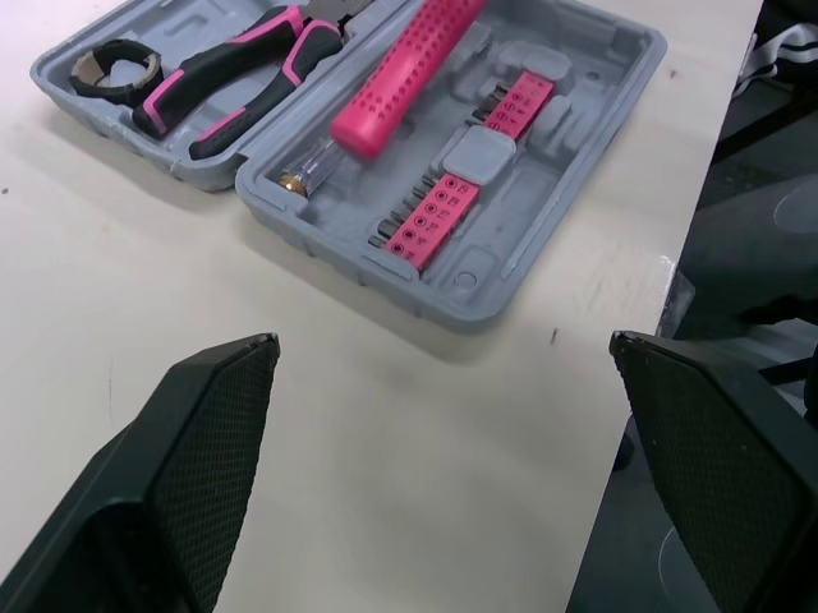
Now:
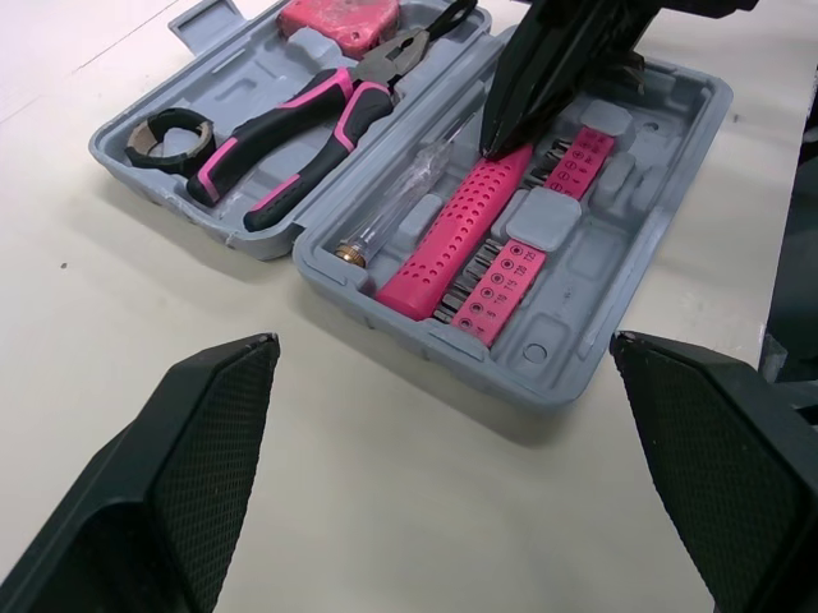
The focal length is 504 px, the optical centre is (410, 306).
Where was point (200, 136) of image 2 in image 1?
[147, 68]
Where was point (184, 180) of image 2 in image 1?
[130, 110]
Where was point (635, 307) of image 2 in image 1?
[560, 240]
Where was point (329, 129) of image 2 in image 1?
[277, 66]
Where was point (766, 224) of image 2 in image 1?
[687, 168]
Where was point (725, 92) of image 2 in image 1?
[660, 44]
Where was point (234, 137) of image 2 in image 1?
[181, 69]
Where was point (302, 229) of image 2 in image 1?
[245, 158]
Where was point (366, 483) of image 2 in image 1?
[300, 394]
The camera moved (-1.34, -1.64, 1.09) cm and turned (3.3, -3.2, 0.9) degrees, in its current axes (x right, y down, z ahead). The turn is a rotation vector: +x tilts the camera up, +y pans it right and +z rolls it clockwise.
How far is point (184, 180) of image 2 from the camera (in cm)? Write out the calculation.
Same point in image 1: (130, 110)
Lens distortion: small
With the camera's turn undone = (130, 110) rotated by (-3.3, 3.2, -0.9) degrees = (168, 152)
Parallax in y = 152 - 180 = -28 px
Pixels from centre = 152 - 306 = -154 px
Depth = (focal length * move down - pixels from centre * move ahead) / parallax = (504 * (-1.64) - (-154) * 1.09) / (-28) = (-826.56 - (-167.86)) / (-28) = -658.7 / (-28) = 23.5 cm
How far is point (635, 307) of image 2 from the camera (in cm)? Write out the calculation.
Same point in image 1: (560, 240)
Lens distortion: small
With the camera's turn undone = (560, 240) rotated by (-3.3, 3.2, -0.9) degrees = (589, 266)
Parallax in x = 589 - 635 = -46 px
Pixels from centre = 589 - 410 = 179 px
Depth = (focal length * move right - pixels from centre * move ahead) / parallax = (504 * (-1.34) - 179 * 1.09) / (-46) = (-675.36 - 195.11) / (-46) = -870.47 / (-46) = 18.9 cm
